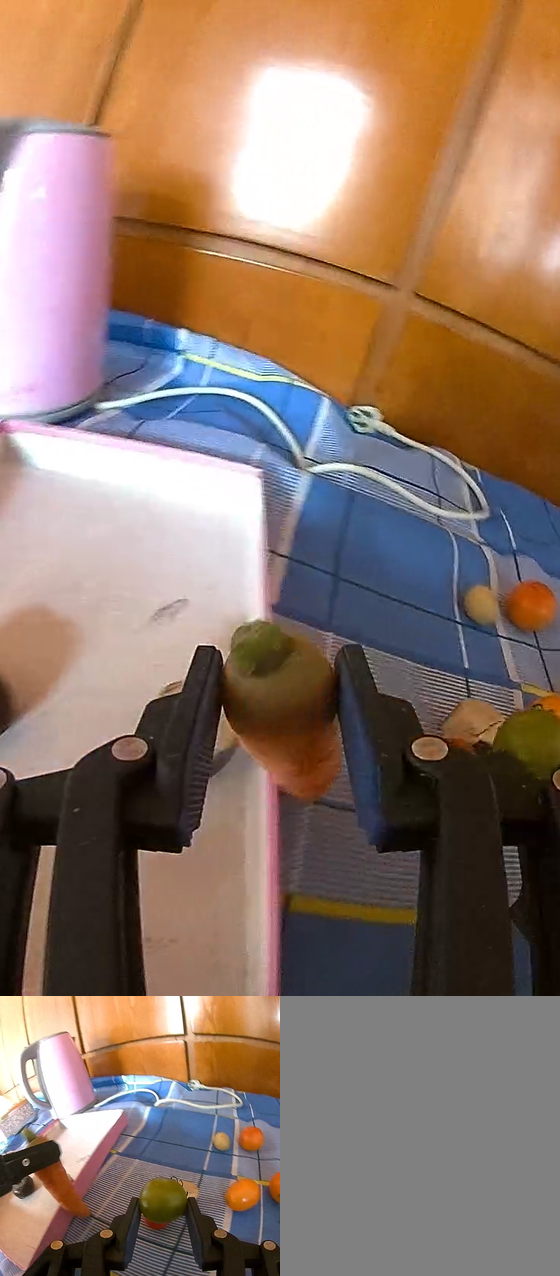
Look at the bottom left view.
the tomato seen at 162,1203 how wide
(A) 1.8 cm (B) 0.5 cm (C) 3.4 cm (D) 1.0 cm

C

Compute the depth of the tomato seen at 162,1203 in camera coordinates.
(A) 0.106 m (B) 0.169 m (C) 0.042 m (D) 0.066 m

A

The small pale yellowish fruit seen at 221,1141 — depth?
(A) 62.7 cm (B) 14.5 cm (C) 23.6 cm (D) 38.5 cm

C

